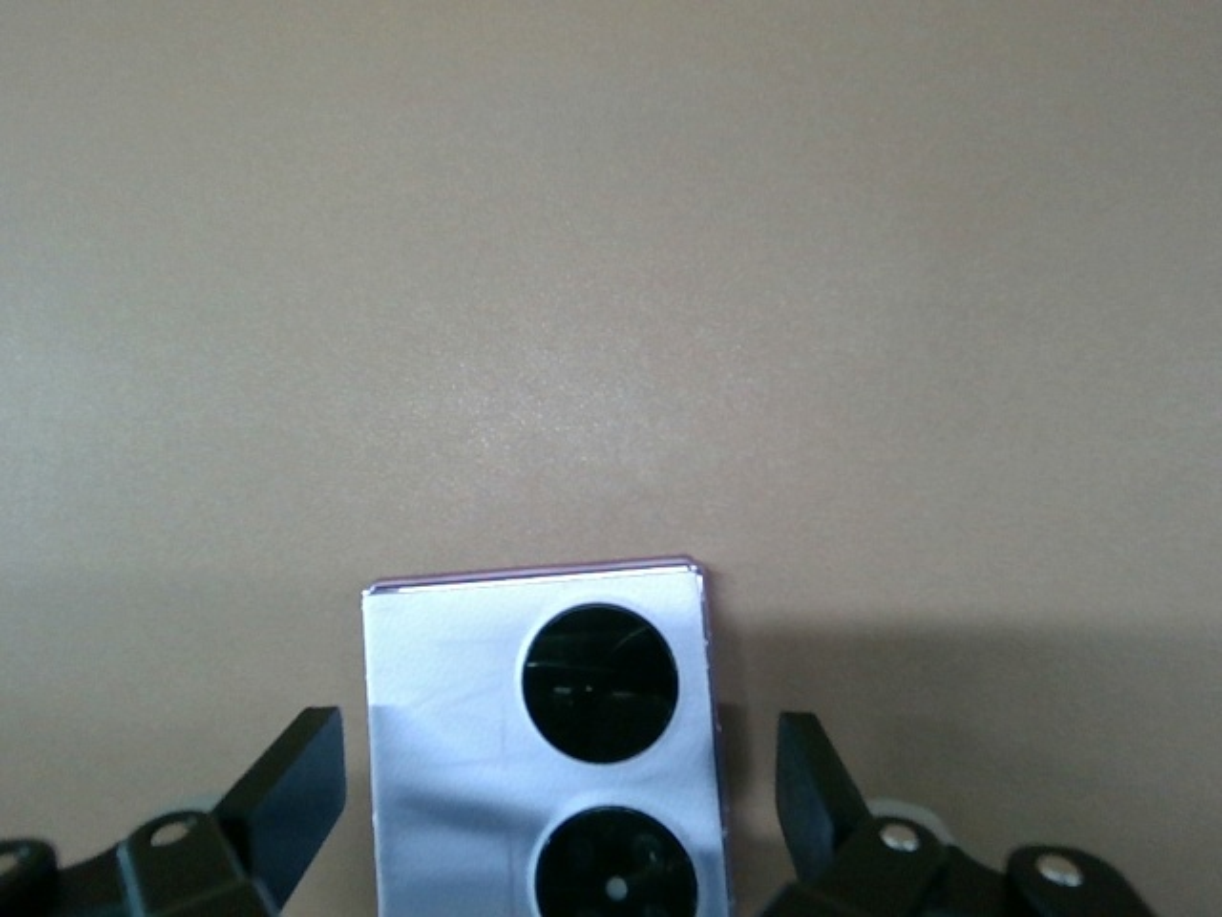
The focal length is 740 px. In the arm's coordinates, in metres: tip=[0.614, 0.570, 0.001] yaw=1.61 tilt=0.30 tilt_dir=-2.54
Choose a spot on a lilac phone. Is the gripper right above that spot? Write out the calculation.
Lilac phone: pixel (545, 747)
Going straight down, the gripper lands at: (567, 730)
Error right in the image ≈ 0.000 m
Error up in the image ≈ 0.001 m
Image right, in the arm's axes = (cos(yaw), sin(yaw)) = (cos(1.61), sin(1.61)) = (-0.039, 0.999)
Image up, in the arm's axes = (-sin(yaw), cos(yaw)) = (-0.999, -0.039)
Move = error right * image right + error up * image up = 0.000 * (-0.039, 0.999) + 0.001 * (-0.999, -0.039) = (-0.001, 0.000) m
Goal = tip + move = (0.614, 0.570) + (-0.001, 0.000) = (0.613, 0.570) m
Length of the move = sqrt((-0.001)^2 + 0.000^2) = 0.001 m
Lined up (within 0.02 m)? 0.001 < 0.02, so yes
